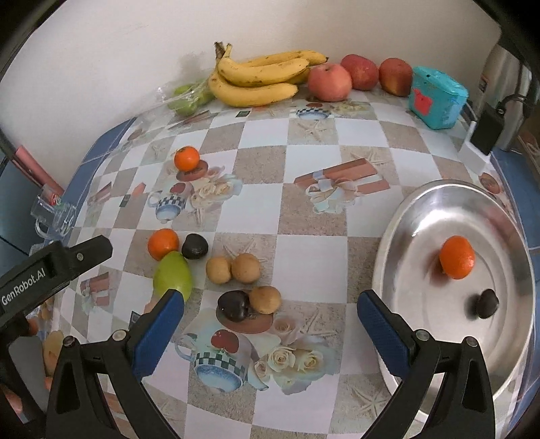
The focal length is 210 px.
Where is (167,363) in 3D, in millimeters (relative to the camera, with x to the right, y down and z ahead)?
(-103, 133, 161)

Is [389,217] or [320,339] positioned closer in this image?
[320,339]

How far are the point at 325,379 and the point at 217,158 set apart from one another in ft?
0.935

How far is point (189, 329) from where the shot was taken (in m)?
0.175

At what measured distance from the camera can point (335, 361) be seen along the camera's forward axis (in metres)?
0.139

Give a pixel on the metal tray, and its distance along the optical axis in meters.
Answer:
(398, 236), 0.150 meters

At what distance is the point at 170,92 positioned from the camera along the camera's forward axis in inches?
15.25

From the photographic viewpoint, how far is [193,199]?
24.5 centimetres

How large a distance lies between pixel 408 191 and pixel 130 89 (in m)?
0.692

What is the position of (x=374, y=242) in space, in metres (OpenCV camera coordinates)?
(0.099, 0.010, 0.176)

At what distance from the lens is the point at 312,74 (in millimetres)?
253

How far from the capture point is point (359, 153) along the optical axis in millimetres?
222

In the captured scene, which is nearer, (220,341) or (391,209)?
(220,341)

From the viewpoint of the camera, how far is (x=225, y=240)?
21.0 cm

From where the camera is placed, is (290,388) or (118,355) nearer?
(118,355)

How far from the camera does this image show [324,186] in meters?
0.212

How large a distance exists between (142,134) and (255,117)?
28.5cm

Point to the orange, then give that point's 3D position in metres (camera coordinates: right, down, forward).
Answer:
(163,243), at (-0.108, 0.012, 0.192)

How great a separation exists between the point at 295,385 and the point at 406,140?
0.313 meters
